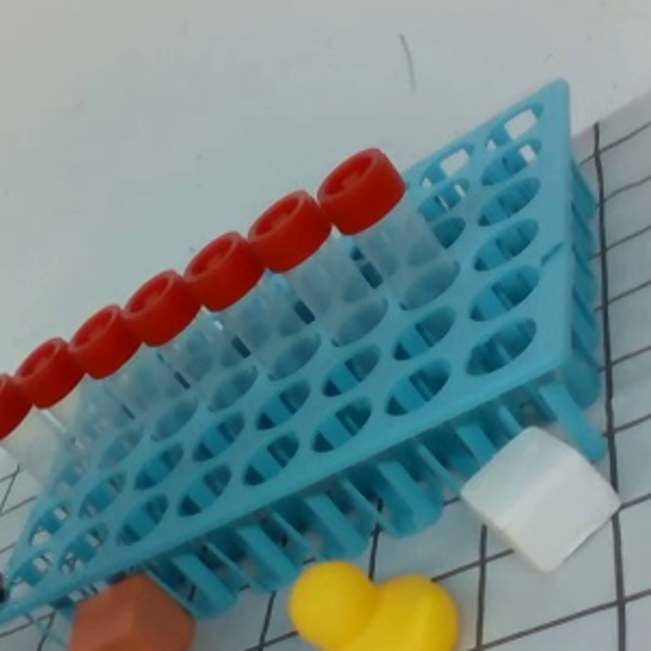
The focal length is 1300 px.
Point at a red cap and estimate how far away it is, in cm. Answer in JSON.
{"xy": [365, 188], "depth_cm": 43.8}
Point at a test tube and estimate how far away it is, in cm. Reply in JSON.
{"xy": [294, 242], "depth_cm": 45.4}
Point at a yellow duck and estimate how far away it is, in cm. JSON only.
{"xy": [384, 636], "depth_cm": 39.5}
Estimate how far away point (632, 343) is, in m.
0.454
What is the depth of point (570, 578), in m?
0.393
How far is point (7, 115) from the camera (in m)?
0.633
